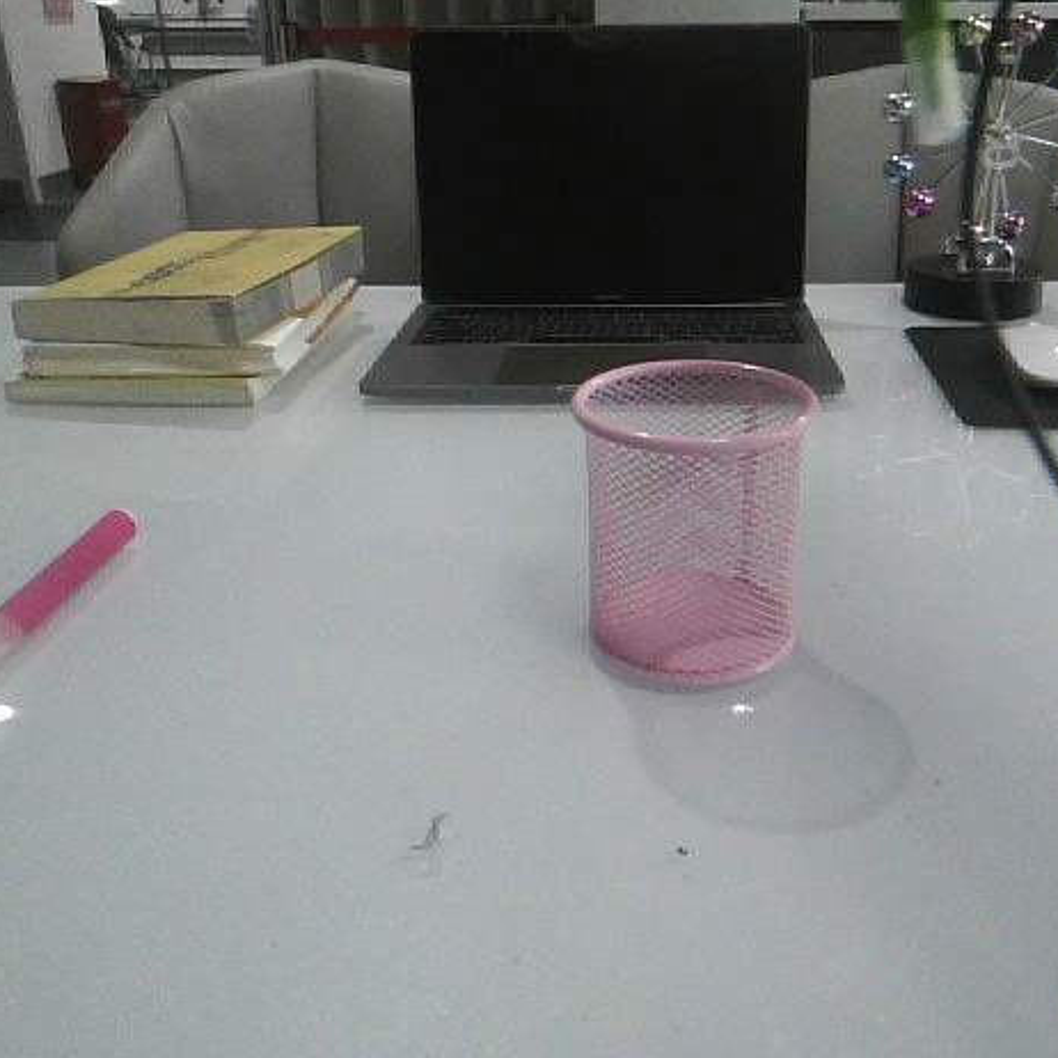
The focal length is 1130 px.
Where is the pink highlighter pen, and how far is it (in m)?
(58, 580), 0.462 m
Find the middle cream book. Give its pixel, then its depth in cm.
(269, 349), 69.7 cm
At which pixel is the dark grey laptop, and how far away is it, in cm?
(587, 198), 87.1 cm
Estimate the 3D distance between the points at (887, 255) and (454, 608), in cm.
79.7
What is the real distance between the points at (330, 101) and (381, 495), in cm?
84.2
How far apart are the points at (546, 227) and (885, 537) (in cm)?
46.3
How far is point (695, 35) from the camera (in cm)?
84.5
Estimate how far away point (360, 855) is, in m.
0.337
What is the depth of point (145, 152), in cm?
117.2
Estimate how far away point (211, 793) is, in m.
0.361
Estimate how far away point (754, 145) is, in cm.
85.8
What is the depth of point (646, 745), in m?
0.384
